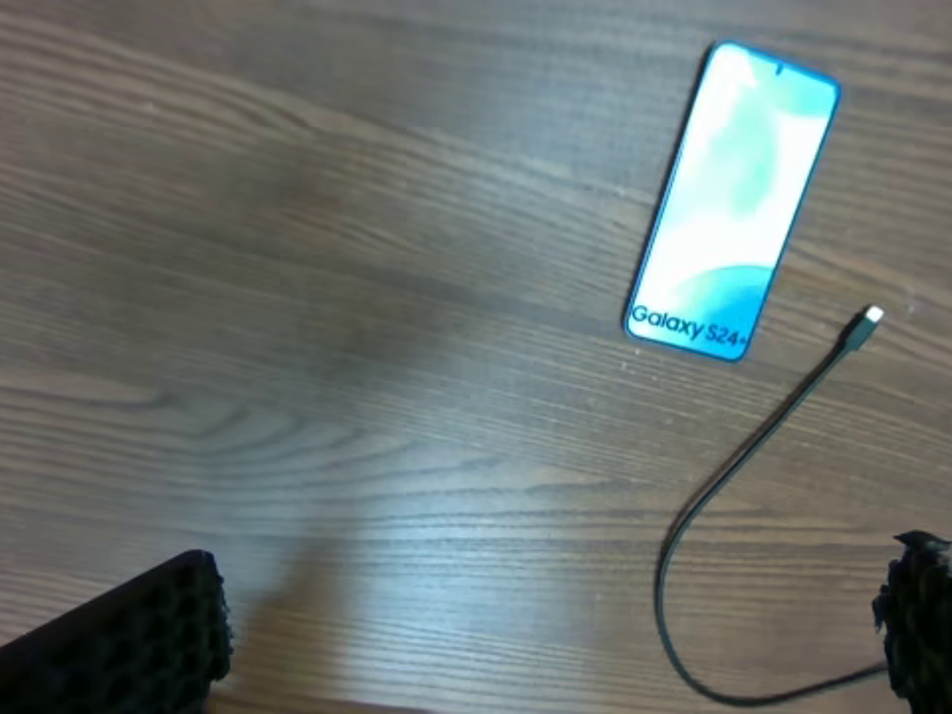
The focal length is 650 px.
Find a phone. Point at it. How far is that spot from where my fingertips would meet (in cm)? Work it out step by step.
Where the fingertips would meet: pixel (529, 586), depth ≈ 9.5 cm
Phone: pixel (764, 106), depth ≈ 33.0 cm
Ahead = object depth - fingertip depth = 33.0 - 9.5 = 23.5 cm
Right of the fingertips ≈ 11.9 cm
Down from the fingertips ≈ -16.3 cm
Straight-line distance = √(ahead² + right² + down²) = √(23.5² + 11.9² + (-16.3)²) = 31.0 cm
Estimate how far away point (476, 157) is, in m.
0.325
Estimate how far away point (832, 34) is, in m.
0.334
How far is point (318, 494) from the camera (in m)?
0.364
